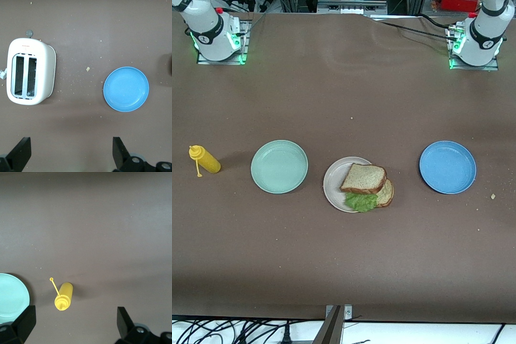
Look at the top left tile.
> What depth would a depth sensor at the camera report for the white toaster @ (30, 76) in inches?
18.6
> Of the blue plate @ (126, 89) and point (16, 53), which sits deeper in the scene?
blue plate @ (126, 89)
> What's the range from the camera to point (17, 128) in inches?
25.0
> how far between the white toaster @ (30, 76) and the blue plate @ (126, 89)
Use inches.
15.8
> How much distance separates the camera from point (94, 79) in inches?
24.3
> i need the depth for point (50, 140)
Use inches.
25.5
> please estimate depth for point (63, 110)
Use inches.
24.8
